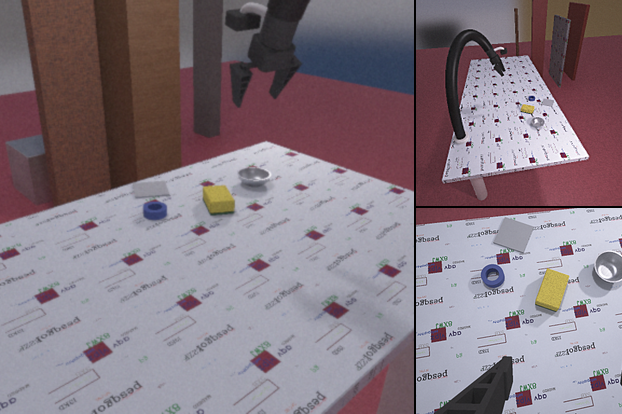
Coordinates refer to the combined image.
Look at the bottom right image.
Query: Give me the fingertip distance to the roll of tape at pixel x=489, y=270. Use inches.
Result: 14.1 in
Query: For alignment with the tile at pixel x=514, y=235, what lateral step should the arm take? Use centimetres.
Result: 9.4 cm to the left
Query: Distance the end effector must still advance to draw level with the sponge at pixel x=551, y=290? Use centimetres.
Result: 28.8 cm
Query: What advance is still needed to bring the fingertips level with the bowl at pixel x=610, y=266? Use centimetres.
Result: 36.2 cm
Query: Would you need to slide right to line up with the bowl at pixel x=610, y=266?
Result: yes
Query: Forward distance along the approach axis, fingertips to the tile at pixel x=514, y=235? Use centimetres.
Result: 38.0 cm
